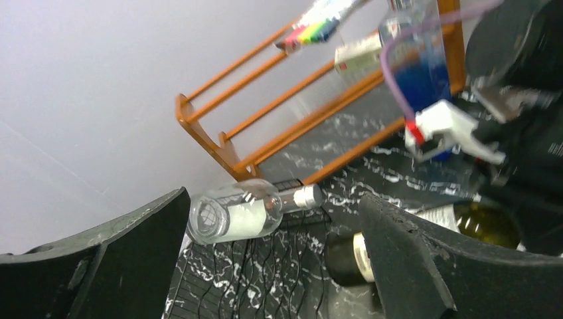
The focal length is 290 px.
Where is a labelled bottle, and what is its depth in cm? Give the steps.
Location: (237, 212)
Opposite edges: (250, 179), (258, 236)
Apparent size = √((258 - 250)² + (236 - 179)²) = 58 px
Actual size ≈ 9.0 cm
Distance = focal length × actual size / apparent size = 290 × 9.0 / 58 = 45.0 cm
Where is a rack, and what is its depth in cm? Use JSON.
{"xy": [243, 169], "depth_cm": 57.8}
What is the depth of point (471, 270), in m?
0.063
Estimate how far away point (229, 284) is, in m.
0.584
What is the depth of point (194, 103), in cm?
53.2
